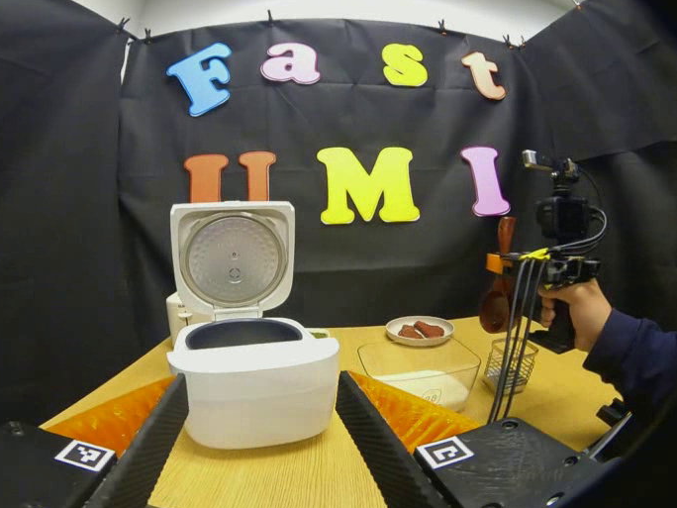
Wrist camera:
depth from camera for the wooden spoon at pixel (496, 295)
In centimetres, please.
Around 46.7 cm.

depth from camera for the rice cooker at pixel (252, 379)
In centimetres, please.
Around 31.7 cm.

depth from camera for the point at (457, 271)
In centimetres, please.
Around 108.5 cm.

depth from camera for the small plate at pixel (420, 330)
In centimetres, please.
Around 88.3 cm.

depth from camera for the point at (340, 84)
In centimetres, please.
Around 101.5 cm.

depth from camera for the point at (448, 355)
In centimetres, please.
Around 70.4 cm.

